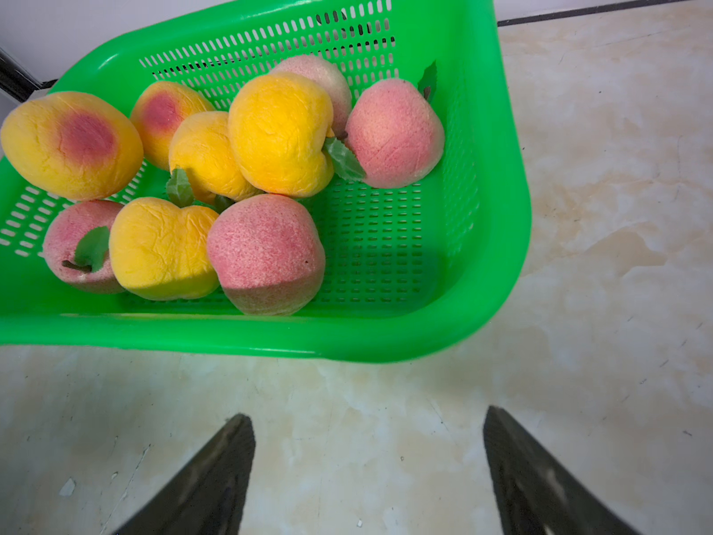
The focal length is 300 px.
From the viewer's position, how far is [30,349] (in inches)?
11.81

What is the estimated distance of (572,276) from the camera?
196mm

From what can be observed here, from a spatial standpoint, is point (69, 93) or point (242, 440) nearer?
point (242, 440)

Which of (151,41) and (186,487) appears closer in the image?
(186,487)

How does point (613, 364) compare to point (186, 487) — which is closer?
point (186, 487)

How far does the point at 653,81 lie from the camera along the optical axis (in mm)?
231

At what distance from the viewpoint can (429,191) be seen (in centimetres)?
24.7

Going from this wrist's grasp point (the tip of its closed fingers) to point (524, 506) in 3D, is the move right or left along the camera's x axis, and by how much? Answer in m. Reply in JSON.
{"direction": "right", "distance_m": 0.038}

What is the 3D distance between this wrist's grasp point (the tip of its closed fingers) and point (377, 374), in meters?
0.11

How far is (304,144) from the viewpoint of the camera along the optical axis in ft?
0.62

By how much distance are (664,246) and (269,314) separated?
260 millimetres

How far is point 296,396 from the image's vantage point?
0.22 metres

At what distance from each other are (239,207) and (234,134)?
4.5cm

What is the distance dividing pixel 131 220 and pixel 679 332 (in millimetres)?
347

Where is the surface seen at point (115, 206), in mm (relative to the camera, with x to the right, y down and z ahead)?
(-201, -48, 257)

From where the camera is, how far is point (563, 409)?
0.17 metres

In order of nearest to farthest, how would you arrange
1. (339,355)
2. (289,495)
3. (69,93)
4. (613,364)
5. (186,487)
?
(186,487) → (339,355) → (613,364) → (289,495) → (69,93)

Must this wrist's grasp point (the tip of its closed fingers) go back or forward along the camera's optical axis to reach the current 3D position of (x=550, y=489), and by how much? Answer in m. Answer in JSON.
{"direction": "back", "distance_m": 0.032}

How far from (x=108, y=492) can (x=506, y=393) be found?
286 mm

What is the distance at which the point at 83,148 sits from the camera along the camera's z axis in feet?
0.72

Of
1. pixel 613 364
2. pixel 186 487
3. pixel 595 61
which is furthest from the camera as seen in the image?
pixel 595 61

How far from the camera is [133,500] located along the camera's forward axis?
0.725ft

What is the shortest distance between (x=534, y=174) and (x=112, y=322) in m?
0.29

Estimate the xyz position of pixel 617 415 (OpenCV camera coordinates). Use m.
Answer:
(0.146, 0.077, 0.164)

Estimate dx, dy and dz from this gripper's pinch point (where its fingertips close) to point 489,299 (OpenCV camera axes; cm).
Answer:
(4.8, -3.6, 2.1)

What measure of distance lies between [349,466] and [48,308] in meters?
0.26

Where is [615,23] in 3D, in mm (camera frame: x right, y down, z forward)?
(240, -210, 262)
